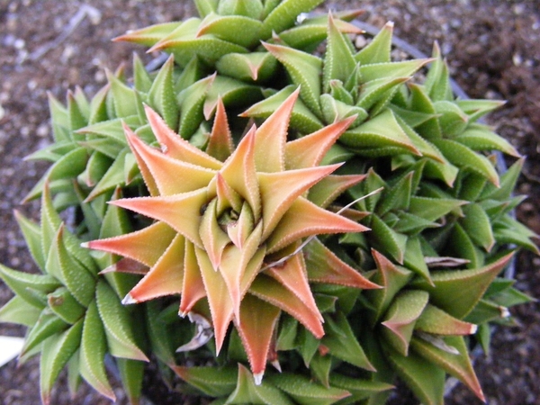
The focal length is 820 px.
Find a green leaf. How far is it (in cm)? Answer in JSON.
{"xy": [94, 353], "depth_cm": 22.9}
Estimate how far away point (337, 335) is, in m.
0.236
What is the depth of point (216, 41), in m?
0.240
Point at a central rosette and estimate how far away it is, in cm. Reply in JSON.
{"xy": [237, 224], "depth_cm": 18.7}
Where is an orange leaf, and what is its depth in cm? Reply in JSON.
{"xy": [308, 224], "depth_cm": 18.9}
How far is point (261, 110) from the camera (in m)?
0.229
